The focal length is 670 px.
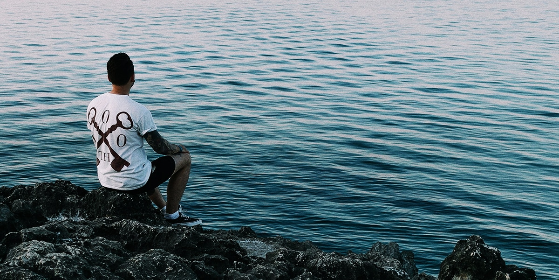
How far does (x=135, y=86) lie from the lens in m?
21.0

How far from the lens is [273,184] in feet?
40.5

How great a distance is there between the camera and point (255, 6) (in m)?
48.9

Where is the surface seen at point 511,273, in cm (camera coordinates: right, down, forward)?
(244, 140, 709)

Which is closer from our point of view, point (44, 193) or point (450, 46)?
point (44, 193)

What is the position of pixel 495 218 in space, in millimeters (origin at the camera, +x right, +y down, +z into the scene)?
(3522, 1281, 11008)

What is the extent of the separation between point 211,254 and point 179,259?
662 mm

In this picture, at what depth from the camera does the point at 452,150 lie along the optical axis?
14664 mm

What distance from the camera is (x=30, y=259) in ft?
17.2

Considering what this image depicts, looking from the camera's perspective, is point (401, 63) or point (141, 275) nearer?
point (141, 275)

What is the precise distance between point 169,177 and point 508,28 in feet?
107

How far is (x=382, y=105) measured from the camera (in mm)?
18859

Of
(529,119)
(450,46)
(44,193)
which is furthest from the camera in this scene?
(450,46)

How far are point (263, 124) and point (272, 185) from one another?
4.45 metres

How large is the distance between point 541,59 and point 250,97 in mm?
13586

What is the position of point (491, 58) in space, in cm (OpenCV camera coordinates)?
(846, -325, 2697)

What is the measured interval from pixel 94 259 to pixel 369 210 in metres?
6.35

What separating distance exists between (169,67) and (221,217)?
14218 mm

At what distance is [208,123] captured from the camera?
16.5m

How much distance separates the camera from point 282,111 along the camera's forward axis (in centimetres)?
1783

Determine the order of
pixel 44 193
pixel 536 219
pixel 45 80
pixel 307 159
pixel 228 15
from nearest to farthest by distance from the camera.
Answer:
1. pixel 44 193
2. pixel 536 219
3. pixel 307 159
4. pixel 45 80
5. pixel 228 15

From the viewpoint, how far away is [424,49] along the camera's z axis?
95.5 feet

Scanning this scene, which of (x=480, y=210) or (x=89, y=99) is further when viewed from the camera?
(x=89, y=99)
